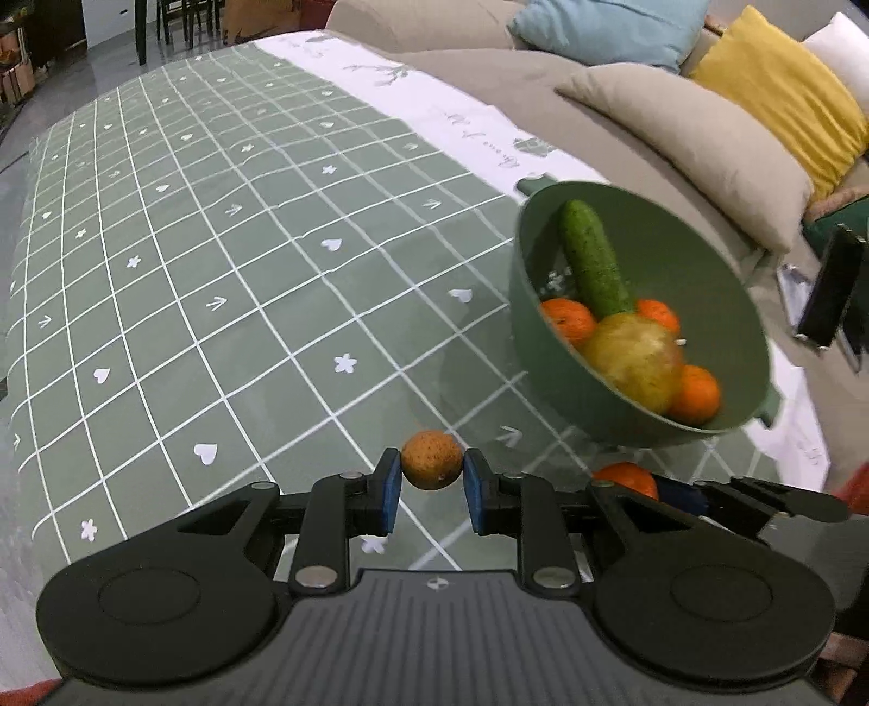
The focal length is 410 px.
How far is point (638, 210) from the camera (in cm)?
27.0
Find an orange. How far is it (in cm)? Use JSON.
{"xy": [695, 405], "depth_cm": 21.4}
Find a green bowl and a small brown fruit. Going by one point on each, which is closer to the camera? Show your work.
Green bowl: pixel (668, 263), depth ≈ 28.2 cm
Small brown fruit: pixel (429, 454), depth ≈ 14.2 cm
Comparison: 14.2 < 28.2
Closer: small brown fruit
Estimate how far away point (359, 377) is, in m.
0.240
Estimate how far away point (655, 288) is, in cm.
29.7
